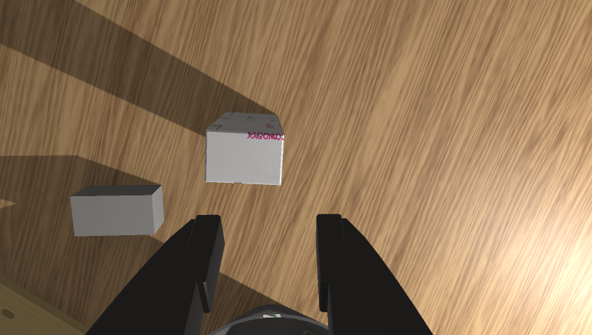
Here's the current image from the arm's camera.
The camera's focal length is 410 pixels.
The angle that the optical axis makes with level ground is 77°.
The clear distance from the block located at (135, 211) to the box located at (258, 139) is 5.4 centimetres.
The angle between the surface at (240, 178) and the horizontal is 1°.
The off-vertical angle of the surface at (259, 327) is 90°.
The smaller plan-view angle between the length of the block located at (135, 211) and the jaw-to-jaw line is 1°.
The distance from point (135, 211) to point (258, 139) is 12.8 centimetres.
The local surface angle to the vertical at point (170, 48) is 90°.
